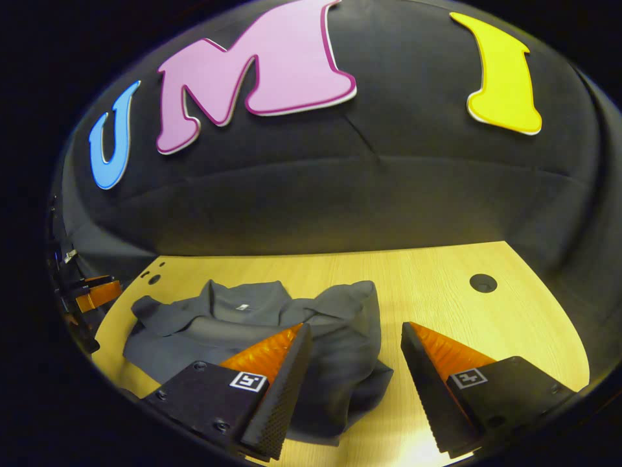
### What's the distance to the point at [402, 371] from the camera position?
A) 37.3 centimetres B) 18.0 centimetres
B

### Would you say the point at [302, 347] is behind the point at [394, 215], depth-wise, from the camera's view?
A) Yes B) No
B

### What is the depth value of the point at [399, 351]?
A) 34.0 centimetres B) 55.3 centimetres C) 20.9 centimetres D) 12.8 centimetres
C

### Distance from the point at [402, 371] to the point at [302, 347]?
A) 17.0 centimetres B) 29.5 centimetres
A

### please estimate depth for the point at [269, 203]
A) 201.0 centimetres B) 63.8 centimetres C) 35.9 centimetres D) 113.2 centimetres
C

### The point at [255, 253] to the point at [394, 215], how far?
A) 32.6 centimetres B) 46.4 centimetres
A

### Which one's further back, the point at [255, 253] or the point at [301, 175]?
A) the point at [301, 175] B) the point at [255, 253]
B

